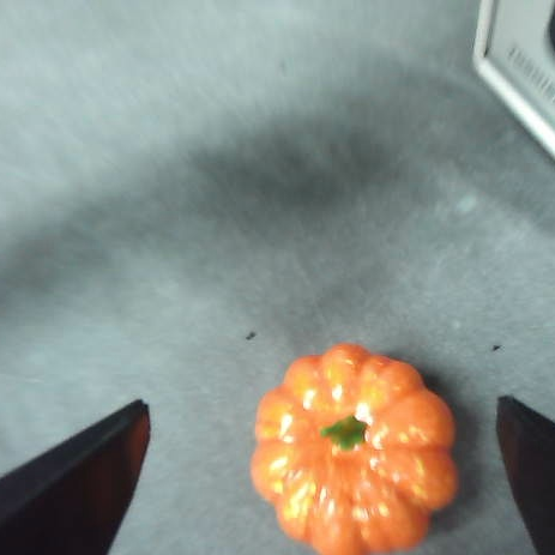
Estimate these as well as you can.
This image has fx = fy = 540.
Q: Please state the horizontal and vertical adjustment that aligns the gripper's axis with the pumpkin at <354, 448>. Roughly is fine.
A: right 1 cm; down 6 cm
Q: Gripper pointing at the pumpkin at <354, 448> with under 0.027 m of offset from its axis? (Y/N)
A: N
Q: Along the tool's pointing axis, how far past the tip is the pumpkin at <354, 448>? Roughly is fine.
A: 6 cm
